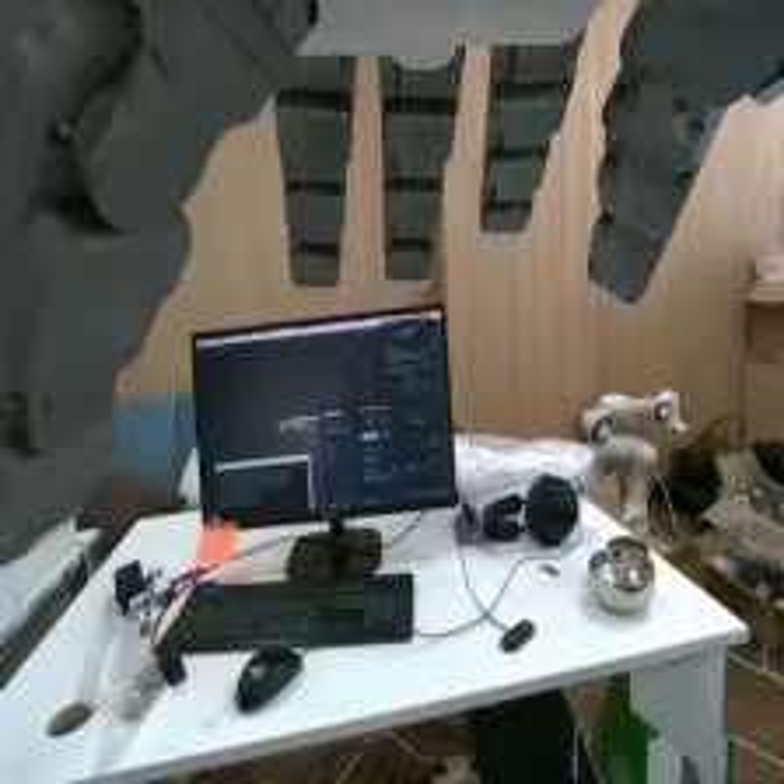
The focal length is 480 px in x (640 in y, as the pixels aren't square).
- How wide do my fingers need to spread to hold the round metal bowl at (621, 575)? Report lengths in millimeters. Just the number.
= 101
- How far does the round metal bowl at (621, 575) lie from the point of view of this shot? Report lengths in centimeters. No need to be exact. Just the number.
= 83
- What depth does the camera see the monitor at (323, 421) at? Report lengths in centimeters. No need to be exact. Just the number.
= 102
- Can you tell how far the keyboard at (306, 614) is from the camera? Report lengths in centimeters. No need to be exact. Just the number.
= 87
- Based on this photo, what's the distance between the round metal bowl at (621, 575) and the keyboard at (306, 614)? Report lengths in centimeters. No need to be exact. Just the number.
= 56
